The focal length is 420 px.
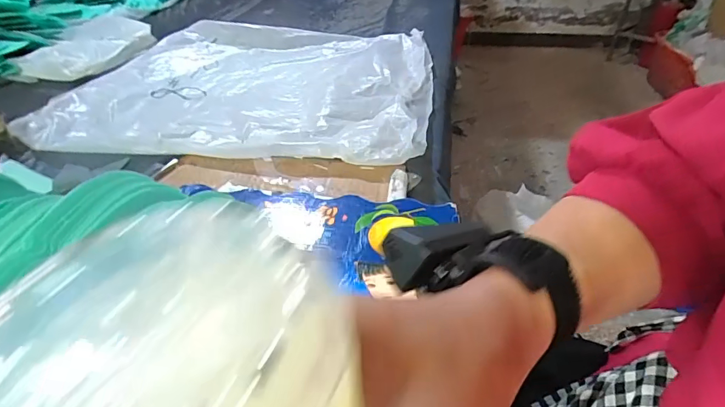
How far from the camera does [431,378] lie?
0.461 feet

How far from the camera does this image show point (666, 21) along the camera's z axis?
2.109 metres

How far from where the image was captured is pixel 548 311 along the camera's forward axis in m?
0.182

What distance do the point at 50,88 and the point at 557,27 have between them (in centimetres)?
257.1

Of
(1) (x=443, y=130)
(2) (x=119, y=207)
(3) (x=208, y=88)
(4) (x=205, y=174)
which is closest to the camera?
(2) (x=119, y=207)

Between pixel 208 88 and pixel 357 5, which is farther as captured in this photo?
pixel 357 5

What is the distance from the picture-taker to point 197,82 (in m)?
0.761

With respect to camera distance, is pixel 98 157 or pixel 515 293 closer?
pixel 515 293

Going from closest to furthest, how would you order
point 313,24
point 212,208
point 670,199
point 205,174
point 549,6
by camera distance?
point 670,199
point 212,208
point 205,174
point 313,24
point 549,6

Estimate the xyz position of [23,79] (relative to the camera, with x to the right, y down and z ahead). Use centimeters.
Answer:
(-63.2, -23.2, 77.6)

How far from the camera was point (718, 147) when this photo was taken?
0.227 m

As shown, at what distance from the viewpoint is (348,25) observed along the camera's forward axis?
1.034 meters

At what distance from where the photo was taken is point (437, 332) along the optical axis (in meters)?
0.154

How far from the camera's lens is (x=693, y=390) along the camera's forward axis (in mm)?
202

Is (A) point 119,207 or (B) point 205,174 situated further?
(B) point 205,174

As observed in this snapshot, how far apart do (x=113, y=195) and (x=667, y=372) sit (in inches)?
18.26

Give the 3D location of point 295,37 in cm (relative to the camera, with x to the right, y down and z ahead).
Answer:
(-13.3, -33.3, 83.6)

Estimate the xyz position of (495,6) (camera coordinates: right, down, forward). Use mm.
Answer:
(794, -1174, 2489)

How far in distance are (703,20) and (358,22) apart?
176.2 cm

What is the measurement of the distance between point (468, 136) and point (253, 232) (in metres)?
1.581

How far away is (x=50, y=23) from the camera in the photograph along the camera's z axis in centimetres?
93.4

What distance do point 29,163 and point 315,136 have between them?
36.7cm

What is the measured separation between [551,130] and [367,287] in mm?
1905
